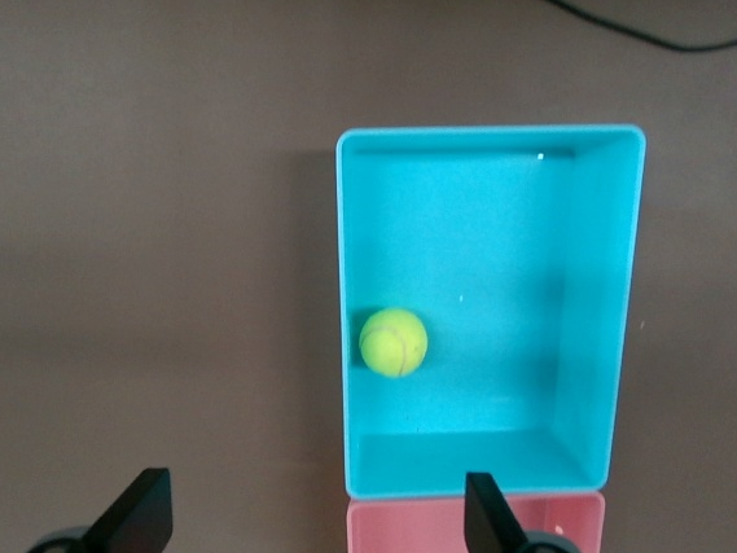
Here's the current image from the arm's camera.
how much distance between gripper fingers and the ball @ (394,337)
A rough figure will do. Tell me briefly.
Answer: Distance is 29 cm.
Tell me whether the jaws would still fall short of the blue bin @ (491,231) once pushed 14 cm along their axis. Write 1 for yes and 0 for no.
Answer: 1
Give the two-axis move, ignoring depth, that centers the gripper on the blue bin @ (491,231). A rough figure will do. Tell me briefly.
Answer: Shift 15 cm right and 9 cm up.
